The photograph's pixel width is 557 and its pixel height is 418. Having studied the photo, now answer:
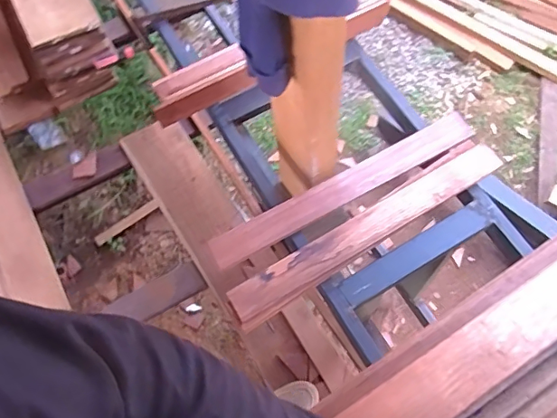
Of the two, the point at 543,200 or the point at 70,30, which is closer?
the point at 70,30

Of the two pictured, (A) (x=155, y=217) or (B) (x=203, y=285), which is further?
(A) (x=155, y=217)

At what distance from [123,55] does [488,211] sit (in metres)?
0.986

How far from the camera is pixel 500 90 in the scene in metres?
2.413

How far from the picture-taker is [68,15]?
4.560 ft

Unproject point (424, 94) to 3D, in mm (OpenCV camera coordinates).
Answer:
(709, -555, 2418)

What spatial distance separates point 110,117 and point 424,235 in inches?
74.17

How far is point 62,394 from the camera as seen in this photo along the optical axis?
258mm

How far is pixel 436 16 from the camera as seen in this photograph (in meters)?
2.558

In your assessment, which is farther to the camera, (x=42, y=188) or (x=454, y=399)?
(x=42, y=188)

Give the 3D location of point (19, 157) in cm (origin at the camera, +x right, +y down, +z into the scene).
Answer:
(-122.9, -24.3, 242.5)

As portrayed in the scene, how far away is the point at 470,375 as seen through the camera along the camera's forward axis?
0.517m

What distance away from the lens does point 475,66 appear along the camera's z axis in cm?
246.7

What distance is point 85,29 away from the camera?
4.527 feet

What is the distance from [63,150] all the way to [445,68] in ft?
6.288

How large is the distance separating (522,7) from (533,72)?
0.349 m

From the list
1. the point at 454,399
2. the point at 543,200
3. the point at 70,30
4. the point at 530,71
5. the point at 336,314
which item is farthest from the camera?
the point at 530,71

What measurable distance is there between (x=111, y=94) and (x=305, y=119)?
5.929 ft

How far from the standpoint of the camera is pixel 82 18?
138.3 centimetres

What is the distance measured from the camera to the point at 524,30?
2.433 meters

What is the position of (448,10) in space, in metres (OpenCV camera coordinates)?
(0.866, -1.013, 2.539)

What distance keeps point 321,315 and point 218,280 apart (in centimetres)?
33.7

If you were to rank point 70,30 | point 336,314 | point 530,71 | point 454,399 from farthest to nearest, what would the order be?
point 530,71, point 70,30, point 336,314, point 454,399
